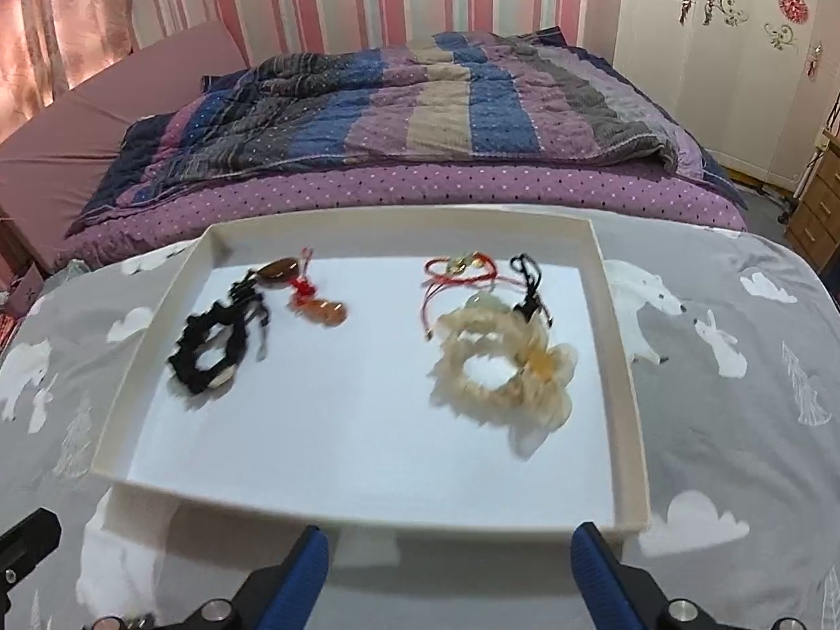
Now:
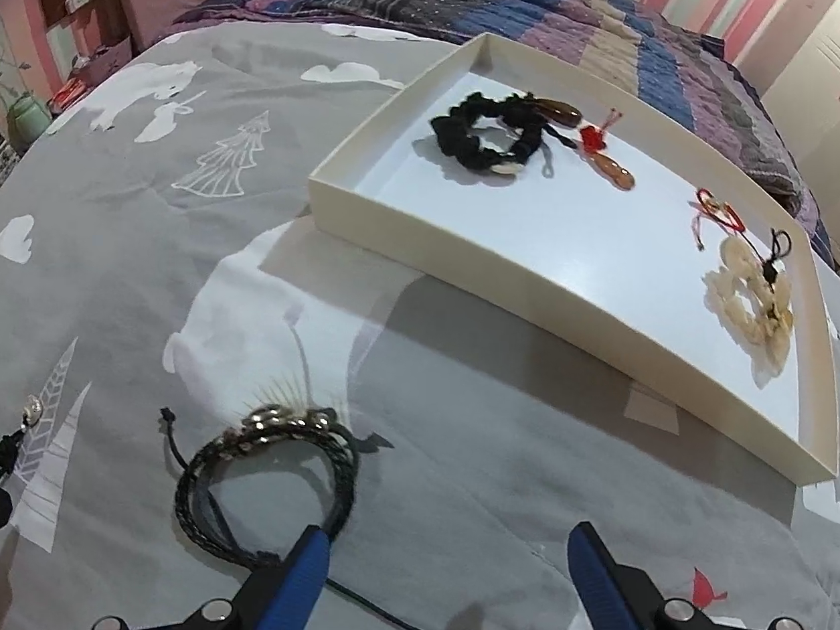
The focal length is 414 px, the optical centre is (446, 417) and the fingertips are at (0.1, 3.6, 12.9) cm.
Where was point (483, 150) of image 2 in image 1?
[200, 373]
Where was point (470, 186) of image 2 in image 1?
[201, 410]
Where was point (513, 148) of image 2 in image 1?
[226, 351]
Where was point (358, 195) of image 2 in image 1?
[119, 477]
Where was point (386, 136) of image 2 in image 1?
[146, 390]
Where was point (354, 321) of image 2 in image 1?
[150, 553]
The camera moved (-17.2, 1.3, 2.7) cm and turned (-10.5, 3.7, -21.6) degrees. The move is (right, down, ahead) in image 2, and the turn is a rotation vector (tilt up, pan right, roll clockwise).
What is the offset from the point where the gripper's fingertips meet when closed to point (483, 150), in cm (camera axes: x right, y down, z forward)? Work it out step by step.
Same point in image 1: (200, 373)
Lens distortion: too large to triangulate
Depth ≈ 19.2 cm
Right of the camera ≈ 2.0 cm
Down from the camera ≈ -14.6 cm
From the fingertips = (right, down, depth) - fingertips = (2.0, -14.6, 19.2) - (0.1, 3.6, 12.9) = (1.9, -18.2, 6.3) cm
Is that point where the fingertips would close? no
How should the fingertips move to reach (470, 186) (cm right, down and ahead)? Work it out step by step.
Same point in image 1: (201, 410)
Lens distortion: too large to triangulate
Depth ≈ 19.9 cm
Right of the camera ≈ 1.3 cm
Down from the camera ≈ -12.5 cm
From the fingertips = (right, down, depth) - fingertips = (1.3, -12.5, 19.9) - (0.1, 3.6, 12.9) = (1.2, -16.1, 7.0) cm
Is that point where the fingertips would close? no
